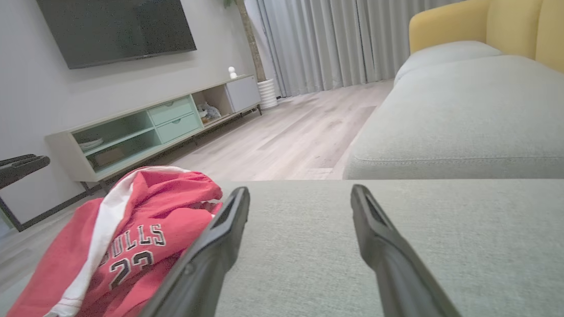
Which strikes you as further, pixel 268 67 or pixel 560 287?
pixel 268 67

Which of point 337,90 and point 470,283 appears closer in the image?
point 470,283

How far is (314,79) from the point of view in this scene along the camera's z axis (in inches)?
146.08

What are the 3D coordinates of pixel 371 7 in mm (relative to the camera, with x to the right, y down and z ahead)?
(1072, -1799, 3031)

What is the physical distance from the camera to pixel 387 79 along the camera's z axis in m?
3.239

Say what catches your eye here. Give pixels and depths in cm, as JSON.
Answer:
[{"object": "long low cabinet", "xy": [138, 127], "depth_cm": 213.7}, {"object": "dark TV", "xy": [113, 15], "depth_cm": 203.5}]

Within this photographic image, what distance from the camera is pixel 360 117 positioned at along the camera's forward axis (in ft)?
6.453

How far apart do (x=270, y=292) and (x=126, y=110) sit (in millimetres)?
2212

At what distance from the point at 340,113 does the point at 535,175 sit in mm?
1936

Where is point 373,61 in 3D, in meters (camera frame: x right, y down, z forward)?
(1.177, -1.249, 3.254)

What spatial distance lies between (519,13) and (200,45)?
2661 mm

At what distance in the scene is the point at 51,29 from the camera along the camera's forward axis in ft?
5.663

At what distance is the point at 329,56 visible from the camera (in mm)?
3489

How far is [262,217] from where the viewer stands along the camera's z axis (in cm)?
32.8

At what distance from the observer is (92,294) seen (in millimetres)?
205

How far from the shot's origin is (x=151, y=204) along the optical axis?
0.301m

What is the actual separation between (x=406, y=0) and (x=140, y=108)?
2.981 m

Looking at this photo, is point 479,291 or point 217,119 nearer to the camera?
point 479,291
